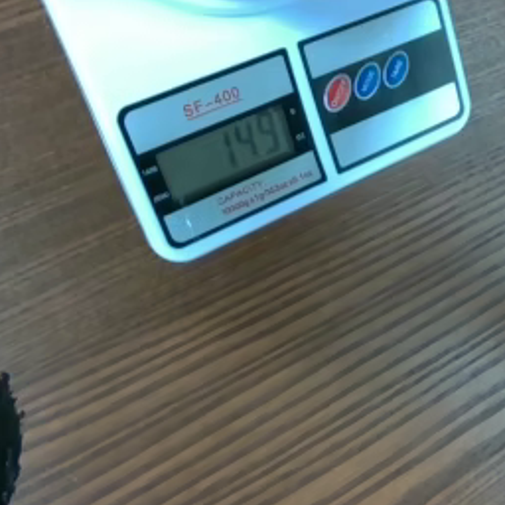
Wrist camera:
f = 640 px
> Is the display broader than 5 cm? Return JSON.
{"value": false}
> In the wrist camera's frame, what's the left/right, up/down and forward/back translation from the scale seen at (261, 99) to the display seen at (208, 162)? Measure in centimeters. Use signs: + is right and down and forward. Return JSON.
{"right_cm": -1.9, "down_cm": 2.4, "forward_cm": -0.5}
